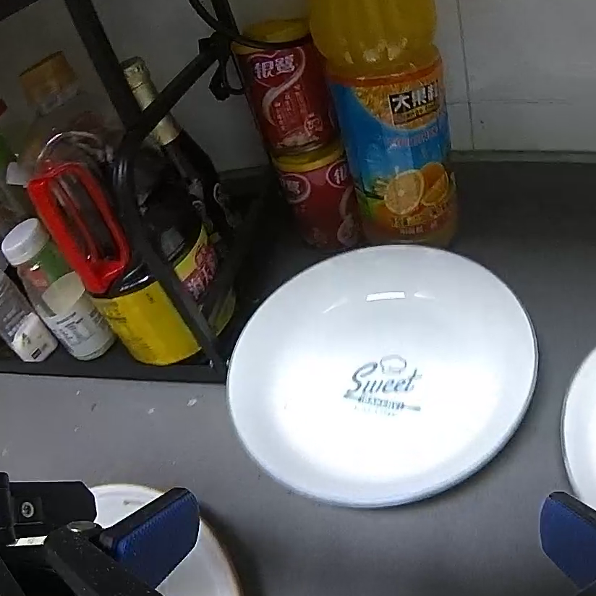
If you stretched a string from the large white plate at (382, 375) straight to the small white plate at (202, 584), how long would it be?
18.0 cm

Between the small white plate at (202, 584) and the large white plate at (382, 375), what's closest to the camera?
The small white plate

Planning a pinch grasp on the large white plate at (382, 375): how wide is it?
19.5 cm

